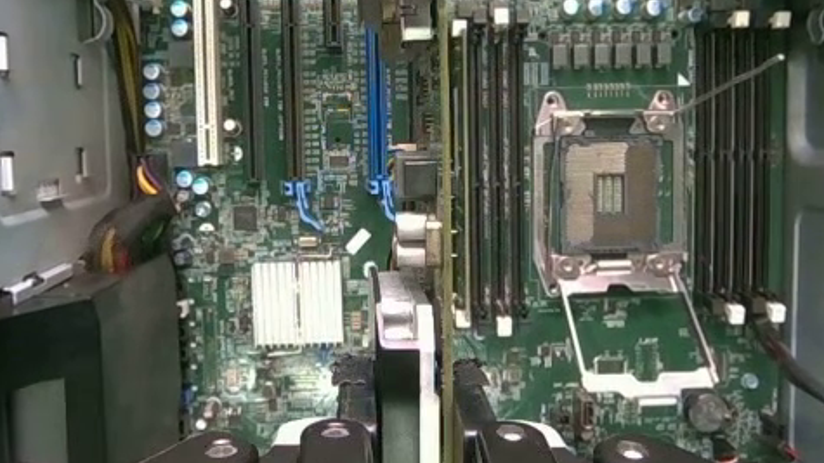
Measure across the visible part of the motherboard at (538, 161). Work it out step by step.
Real span ≈ 30.5 cm
Edge pixels: (169, 165), (779, 160)
Span in pixels = √((779 - 169)² + (165 - 160)²) = 610 px
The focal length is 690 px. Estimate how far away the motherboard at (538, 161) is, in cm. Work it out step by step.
Distance from the camera = focal length × real span / span in pixels = 690 × 30.5 / 610 = 34.5 cm
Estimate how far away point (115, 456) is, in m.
0.237
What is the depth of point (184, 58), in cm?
33.0
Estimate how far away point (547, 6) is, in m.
0.336
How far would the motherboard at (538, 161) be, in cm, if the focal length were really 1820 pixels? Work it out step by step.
Distance from the camera = focal length × real span / span in pixels = 1820 × 30.5 / 610 = 91.0 cm
